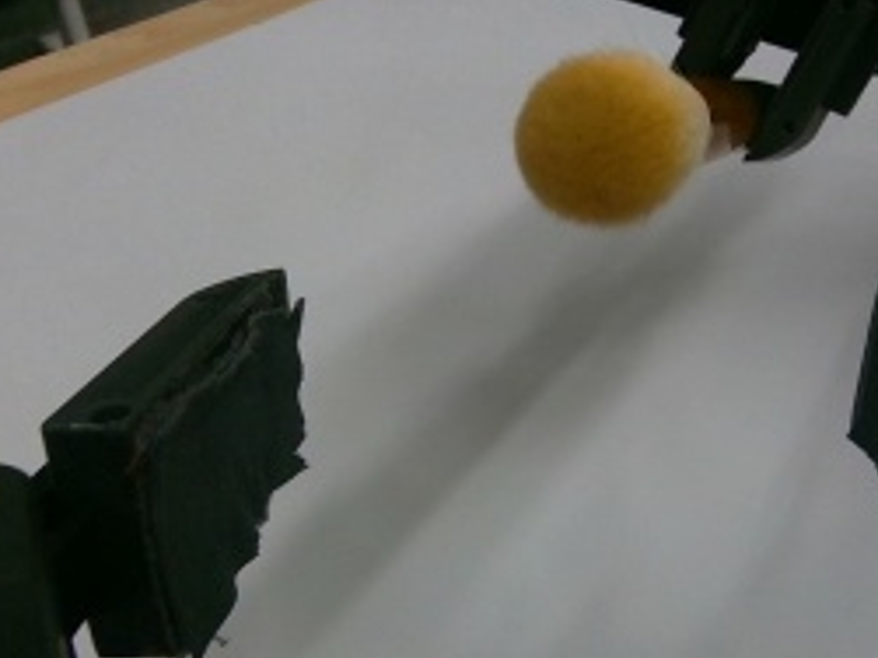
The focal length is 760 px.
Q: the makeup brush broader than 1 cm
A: Yes.
